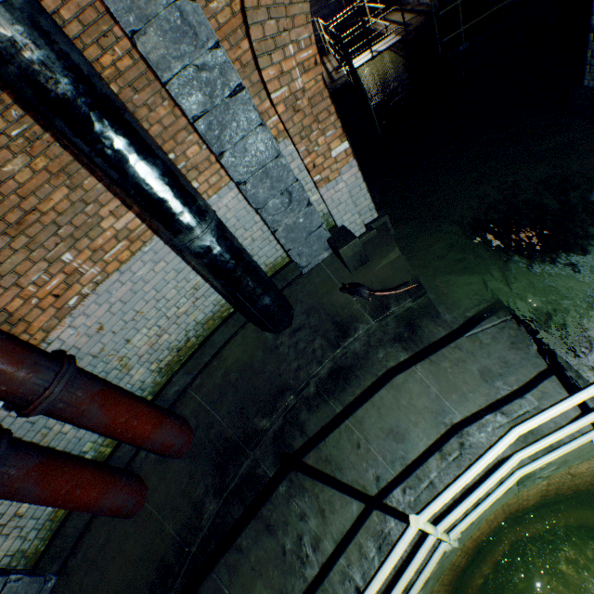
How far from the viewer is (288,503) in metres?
3.10

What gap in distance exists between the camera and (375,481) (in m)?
2.83

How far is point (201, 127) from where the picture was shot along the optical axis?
3.14 m

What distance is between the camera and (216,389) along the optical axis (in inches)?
167

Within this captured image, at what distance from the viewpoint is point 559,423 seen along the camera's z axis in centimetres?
244

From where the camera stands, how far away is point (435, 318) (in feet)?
11.7

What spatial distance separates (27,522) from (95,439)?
957 mm

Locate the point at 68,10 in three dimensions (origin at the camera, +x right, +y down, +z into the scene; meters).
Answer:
(-1.93, -2.42, 2.51)

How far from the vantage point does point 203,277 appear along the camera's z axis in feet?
13.4

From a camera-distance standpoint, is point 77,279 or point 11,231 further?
point 77,279

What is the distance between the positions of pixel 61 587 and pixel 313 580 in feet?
9.79

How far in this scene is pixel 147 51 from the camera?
8.82 feet

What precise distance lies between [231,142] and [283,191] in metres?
0.84

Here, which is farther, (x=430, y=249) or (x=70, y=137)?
(x=430, y=249)

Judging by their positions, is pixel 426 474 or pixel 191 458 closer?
pixel 426 474

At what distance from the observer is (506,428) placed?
2.59m

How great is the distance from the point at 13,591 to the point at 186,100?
17.6 feet

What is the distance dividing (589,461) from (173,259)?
6.41 meters

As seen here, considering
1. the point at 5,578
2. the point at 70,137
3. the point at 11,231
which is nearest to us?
the point at 70,137

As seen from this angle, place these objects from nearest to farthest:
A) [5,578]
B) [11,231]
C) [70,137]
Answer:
[70,137]
[11,231]
[5,578]

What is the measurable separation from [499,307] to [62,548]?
19.0ft

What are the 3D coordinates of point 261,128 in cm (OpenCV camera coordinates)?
(-40, -190, 334)

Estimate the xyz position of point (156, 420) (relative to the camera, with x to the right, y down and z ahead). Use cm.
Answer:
(-170, 150, 359)
